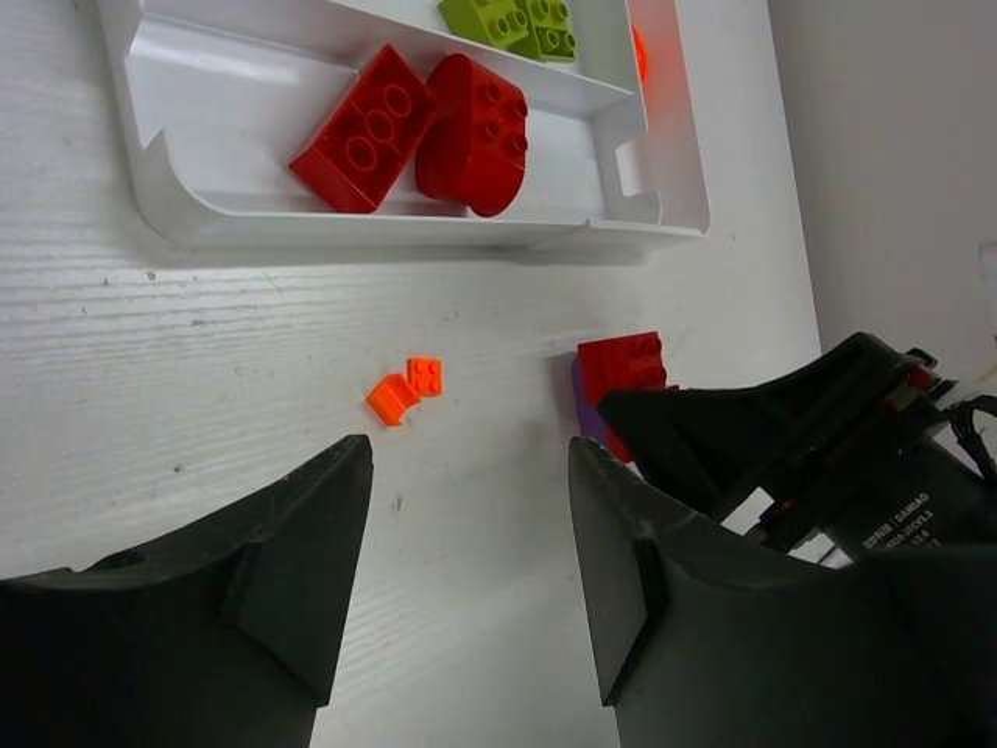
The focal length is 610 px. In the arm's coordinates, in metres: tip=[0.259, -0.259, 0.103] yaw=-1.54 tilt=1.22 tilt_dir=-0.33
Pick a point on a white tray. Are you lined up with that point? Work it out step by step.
White tray: at (226, 84)
Going straight down, the gripper lands at: (294, 465)
Offset right in the image ≈ -0.038 m
Offset up in the image ≈ 0.132 m
Image right, in the arm's axes = (cos(yaw), sin(yaw)) = (cos(-1.54), sin(-1.54)) = (0.031, -1.000)
Image up, in the arm's axes = (-sin(yaw), cos(yaw)) = (1.000, 0.031)
Move = offset right · image right + offset up · image up = -0.038 · (0.031, -1.000) + 0.132 · (1.000, 0.031) = (0.131, 0.042) m
Target = tip + move = (0.259, -0.259) + (0.131, 0.042) = (0.390, -0.217) m
Distance to move = √(0.131² + 0.042²) = 0.138 m
Lined up (within 0.02 m)? 0.138 ≥ 0.02, so no
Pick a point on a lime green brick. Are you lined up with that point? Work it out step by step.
Lime green brick: at (489, 22)
Going straight down, the gripper lands at: (294, 465)
Offset right in the image ≈ 0.068 m
Offset up in the image ≈ 0.207 m
Image right, in the arm's axes = (cos(yaw), sin(yaw)) = (cos(-1.54), sin(-1.54)) = (0.031, -1.000)
Image up, in the arm's axes = (-sin(yaw), cos(yaw)) = (1.000, 0.031)
Move = offset right · image right + offset up · image up = 0.068 · (0.031, -1.000) + 0.207 · (1.000, 0.031) = (0.209, -0.062) m
Target = tip + move = (0.259, -0.259) + (0.209, -0.062) = (0.468, -0.321) m
Distance to move = √(0.209² + (-0.062)²) = 0.218 m
Lined up (within 0.02 m)? 0.218 ≥ 0.02, so no
